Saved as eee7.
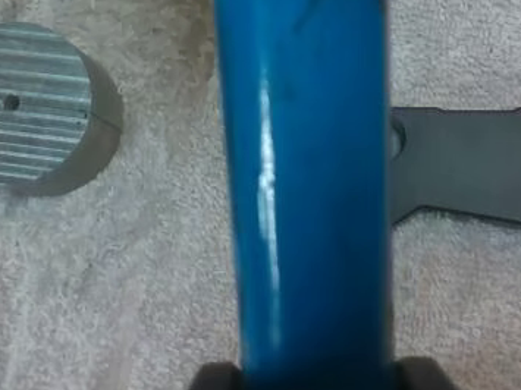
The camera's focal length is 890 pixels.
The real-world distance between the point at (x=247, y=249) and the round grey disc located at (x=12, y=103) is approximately 7.7 inches.
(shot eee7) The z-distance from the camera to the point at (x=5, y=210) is 11.4 inches.
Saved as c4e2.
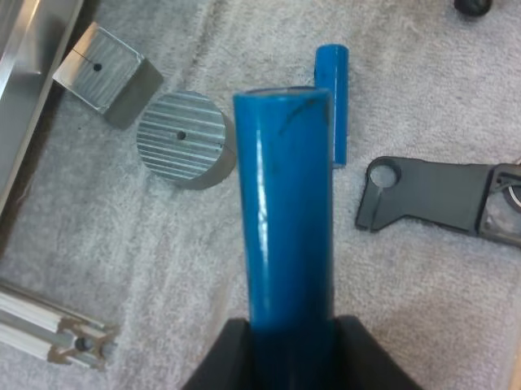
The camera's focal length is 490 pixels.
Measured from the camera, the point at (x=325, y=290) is 3.4 inches away.
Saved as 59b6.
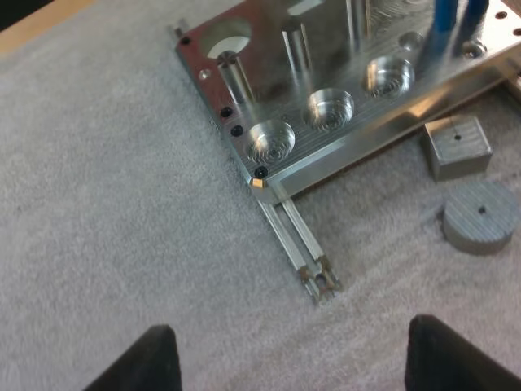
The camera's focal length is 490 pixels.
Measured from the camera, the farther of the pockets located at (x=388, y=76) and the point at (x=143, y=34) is the point at (x=143, y=34).
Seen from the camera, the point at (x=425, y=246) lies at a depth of 14.9 inches.
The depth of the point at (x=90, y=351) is 15.9 inches.
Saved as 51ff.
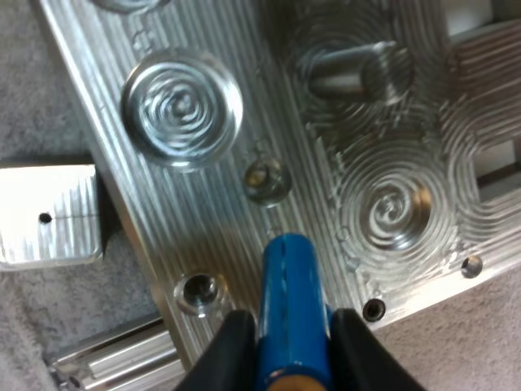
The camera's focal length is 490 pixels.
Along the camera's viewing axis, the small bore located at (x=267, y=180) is 7.2 inches out.
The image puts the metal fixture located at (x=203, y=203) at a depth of 7.0 inches.
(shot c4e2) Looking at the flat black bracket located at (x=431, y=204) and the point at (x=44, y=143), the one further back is the point at (x=44, y=143).
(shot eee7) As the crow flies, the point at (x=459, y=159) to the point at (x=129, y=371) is 4.7 inches.
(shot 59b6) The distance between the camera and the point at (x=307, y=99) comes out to 15.5 inches.
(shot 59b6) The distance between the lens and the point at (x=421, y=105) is 15.0 inches.
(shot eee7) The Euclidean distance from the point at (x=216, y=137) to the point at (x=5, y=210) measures 2.8 inches.
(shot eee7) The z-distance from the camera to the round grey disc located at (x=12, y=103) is 10.4 inches.
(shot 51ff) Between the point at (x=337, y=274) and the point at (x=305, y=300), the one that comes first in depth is the point at (x=305, y=300).
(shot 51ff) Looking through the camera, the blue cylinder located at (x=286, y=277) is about 4.9 inches away.
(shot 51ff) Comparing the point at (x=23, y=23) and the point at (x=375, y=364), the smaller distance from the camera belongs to the point at (x=375, y=364).
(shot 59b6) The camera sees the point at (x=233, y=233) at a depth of 16.6 inches.
